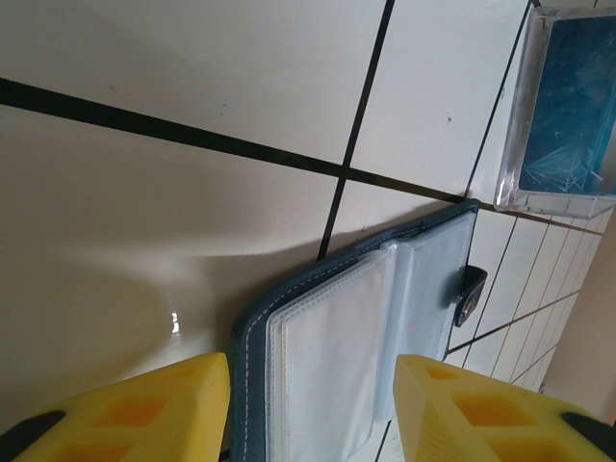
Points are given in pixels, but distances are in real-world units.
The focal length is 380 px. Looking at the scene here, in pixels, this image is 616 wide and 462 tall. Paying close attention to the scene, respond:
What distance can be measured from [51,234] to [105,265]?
0.49 inches

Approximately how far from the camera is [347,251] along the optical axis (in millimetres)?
135

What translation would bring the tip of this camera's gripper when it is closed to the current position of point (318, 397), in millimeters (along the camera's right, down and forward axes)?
(3, 25, 44)

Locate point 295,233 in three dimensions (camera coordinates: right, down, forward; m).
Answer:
(-0.003, 0.000, 0.117)

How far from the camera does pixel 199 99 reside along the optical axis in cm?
8.3

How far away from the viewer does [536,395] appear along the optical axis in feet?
0.229

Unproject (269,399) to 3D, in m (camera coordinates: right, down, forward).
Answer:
(-0.011, 0.051, 0.116)

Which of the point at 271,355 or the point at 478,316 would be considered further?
the point at 478,316

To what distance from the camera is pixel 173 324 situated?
9.7 cm

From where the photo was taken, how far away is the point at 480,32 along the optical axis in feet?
0.509

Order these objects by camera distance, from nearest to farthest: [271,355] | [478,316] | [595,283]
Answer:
[271,355] → [478,316] → [595,283]

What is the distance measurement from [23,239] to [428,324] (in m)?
0.174

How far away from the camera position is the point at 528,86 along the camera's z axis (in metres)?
0.205

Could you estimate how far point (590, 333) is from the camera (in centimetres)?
67.3

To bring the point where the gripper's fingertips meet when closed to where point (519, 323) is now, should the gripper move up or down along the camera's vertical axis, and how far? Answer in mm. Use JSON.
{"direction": "down", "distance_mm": 59}

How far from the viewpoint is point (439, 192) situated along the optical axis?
0.174 metres

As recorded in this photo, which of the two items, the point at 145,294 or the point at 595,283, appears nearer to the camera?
the point at 145,294

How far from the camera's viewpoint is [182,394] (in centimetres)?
7.1

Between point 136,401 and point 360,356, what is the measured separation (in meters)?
0.099

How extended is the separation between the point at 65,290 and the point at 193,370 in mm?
31

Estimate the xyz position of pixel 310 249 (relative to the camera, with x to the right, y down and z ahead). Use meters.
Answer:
(0.001, 0.005, 0.124)

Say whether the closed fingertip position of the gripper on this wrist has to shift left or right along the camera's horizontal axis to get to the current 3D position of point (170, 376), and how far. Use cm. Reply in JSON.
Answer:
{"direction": "left", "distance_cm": 2.9}

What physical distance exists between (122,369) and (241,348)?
3.0cm

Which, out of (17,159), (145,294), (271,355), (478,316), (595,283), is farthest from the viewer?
(595,283)

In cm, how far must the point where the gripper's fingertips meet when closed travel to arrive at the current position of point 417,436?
2.8

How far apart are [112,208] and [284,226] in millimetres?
49

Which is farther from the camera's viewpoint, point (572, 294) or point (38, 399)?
point (572, 294)
